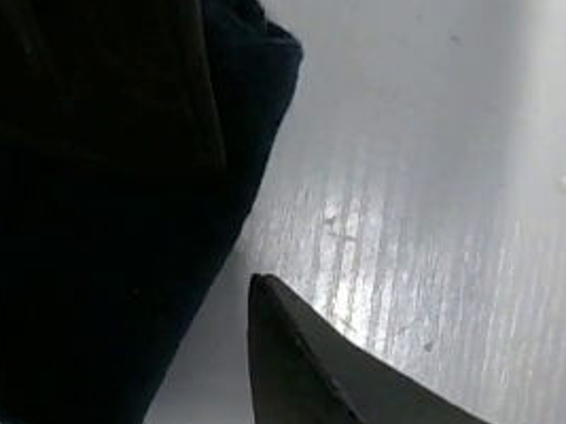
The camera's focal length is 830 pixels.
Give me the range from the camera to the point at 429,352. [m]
The camera is 0.180 meters from the point at 429,352.
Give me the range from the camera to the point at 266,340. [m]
The camera is 0.129 meters from the point at 266,340.
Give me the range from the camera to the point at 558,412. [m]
The camera is 0.186 meters from the point at 558,412.
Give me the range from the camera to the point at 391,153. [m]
The camera is 0.175 meters from the point at 391,153.
